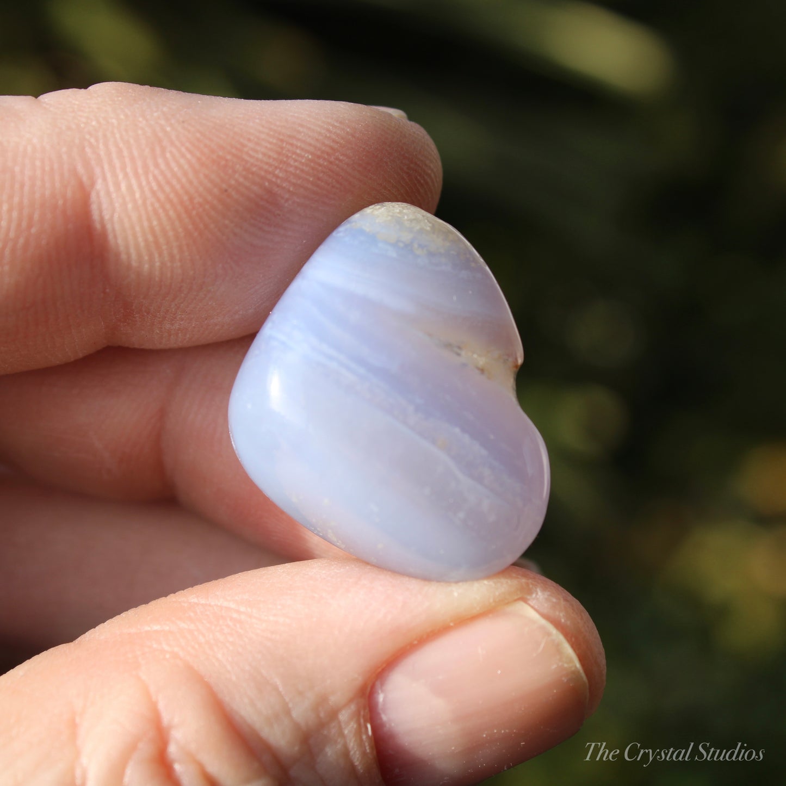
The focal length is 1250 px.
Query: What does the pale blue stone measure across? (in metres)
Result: 0.019m
